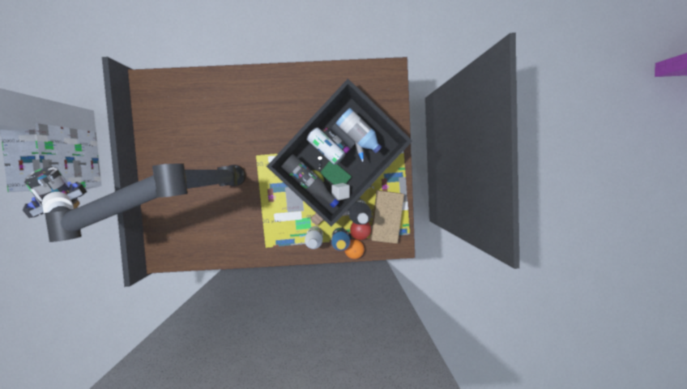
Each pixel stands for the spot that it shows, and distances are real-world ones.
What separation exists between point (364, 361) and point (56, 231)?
90.1 cm

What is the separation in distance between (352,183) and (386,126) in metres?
0.254

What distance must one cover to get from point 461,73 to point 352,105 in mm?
614

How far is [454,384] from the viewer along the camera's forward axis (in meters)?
1.019

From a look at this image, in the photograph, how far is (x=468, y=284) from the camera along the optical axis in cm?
243.4

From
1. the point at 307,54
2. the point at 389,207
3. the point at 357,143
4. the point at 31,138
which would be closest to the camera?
the point at 357,143

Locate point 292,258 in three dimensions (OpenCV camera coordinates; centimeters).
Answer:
(-19.7, 25.0, 143.0)

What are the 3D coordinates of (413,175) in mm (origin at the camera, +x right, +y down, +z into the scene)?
(451, -123, 2372)

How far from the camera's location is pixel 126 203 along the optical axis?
0.790 meters

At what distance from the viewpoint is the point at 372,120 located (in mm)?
1396

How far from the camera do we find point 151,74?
1366mm

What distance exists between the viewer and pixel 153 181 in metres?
0.770

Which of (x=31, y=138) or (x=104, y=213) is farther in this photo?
(x=31, y=138)

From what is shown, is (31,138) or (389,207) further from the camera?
(31,138)

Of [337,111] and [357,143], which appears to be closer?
[357,143]

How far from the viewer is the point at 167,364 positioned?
1210mm

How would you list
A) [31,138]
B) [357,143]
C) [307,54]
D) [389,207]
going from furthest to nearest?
[307,54] → [31,138] → [389,207] → [357,143]

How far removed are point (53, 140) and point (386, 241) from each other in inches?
72.38

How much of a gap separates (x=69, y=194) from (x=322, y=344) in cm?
89.7

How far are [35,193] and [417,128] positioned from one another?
6.326ft

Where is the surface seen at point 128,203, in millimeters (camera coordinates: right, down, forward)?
(-462, 20, 791)

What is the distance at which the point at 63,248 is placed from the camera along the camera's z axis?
7.695 ft

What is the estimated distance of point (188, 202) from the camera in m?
1.403
